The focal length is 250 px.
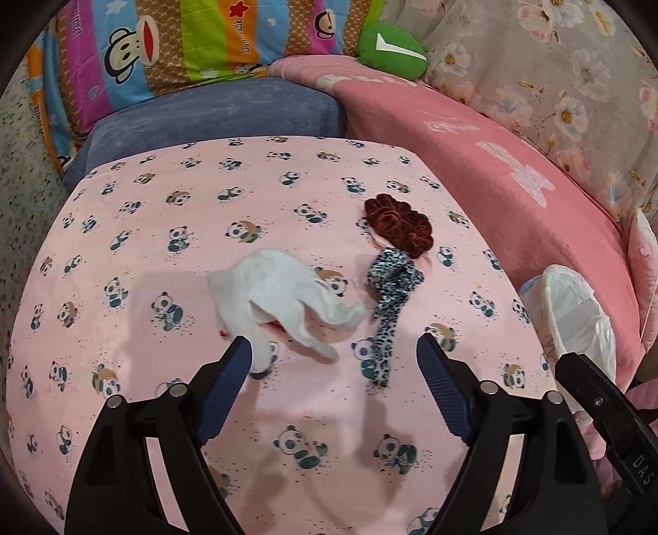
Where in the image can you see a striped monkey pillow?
(185,45)

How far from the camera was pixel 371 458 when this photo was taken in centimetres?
14.2

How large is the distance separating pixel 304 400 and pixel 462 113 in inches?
36.67

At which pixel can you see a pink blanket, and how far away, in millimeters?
(493, 165), 407 millimeters

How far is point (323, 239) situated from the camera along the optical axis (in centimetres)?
25.3

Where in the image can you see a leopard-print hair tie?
(388, 296)

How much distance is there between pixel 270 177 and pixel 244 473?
31.1 cm

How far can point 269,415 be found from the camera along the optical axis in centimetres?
15.0

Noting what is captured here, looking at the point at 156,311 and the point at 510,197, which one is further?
the point at 510,197

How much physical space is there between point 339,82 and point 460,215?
0.561m

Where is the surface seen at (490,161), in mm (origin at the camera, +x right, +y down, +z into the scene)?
(317, -220, 411)

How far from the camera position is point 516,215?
0.384 meters

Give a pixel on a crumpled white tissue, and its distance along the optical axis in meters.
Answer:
(283, 301), 0.177 meters

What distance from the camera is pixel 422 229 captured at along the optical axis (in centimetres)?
26.3

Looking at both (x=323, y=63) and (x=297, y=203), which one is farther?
(x=323, y=63)

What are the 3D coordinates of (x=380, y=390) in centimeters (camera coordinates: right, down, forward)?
(3.4, 9.1, 17.4)

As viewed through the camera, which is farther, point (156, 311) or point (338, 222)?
point (338, 222)

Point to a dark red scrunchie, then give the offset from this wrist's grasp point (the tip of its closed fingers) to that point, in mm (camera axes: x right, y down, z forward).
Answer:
[401, 222], offset (66, -81, 112)

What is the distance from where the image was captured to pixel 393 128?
52.1cm

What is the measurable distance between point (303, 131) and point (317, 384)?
2.087 feet

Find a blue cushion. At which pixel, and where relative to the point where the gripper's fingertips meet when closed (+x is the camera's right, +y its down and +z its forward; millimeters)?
[214, 111], offset (-280, -402, 325)

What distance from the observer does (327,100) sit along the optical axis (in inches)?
23.82

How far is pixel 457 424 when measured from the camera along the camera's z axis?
66mm
